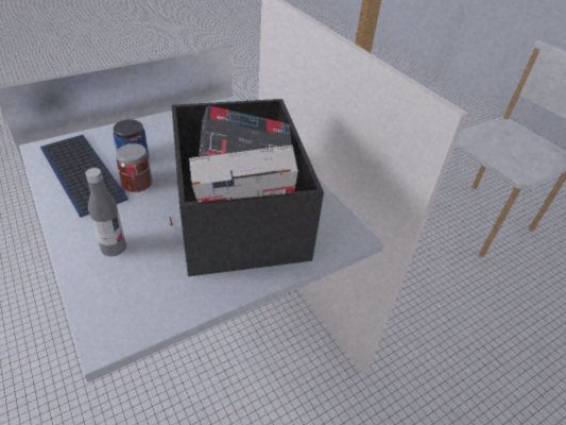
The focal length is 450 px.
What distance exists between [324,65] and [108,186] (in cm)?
70.5

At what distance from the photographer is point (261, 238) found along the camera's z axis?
1002mm

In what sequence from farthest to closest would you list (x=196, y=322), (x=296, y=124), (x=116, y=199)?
(x=296, y=124) > (x=116, y=199) > (x=196, y=322)

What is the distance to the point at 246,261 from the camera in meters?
1.04

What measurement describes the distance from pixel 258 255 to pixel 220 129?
30.0 centimetres

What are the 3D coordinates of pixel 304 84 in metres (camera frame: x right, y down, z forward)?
(0.068, -0.410, 1.436)

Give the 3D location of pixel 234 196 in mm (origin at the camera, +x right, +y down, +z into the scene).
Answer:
(-99, -33, 903)

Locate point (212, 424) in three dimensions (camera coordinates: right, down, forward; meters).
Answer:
(-0.240, 0.725, 1.542)

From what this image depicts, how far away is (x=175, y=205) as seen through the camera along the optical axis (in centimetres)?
120.9

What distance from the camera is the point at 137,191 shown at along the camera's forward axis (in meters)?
1.23

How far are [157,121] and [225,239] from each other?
0.71m

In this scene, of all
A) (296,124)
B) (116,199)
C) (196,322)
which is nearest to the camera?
(196,322)

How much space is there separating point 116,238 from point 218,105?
434 mm

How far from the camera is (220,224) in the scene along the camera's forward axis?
3.100 feet

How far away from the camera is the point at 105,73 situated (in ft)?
4.64

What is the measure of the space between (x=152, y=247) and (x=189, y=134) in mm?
334

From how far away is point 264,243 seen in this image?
101.7 cm

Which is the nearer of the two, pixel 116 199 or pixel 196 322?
pixel 196 322

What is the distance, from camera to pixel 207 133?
978mm

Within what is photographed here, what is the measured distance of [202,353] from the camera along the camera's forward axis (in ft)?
5.68

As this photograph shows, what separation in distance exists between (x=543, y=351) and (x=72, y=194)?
184.3 centimetres

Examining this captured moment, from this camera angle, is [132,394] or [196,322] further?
[132,394]
